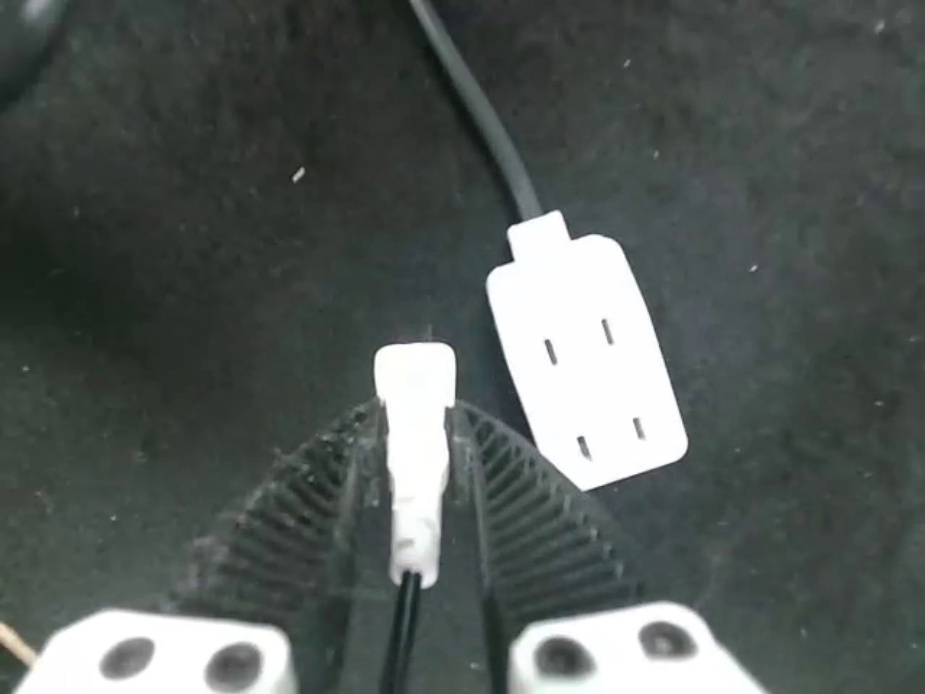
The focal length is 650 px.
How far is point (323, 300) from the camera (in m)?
0.146
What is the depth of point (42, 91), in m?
0.134
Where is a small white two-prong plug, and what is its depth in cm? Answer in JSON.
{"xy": [412, 379], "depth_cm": 12.8}
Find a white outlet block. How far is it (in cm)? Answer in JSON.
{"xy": [586, 354], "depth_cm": 13.2}
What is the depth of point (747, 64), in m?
0.136
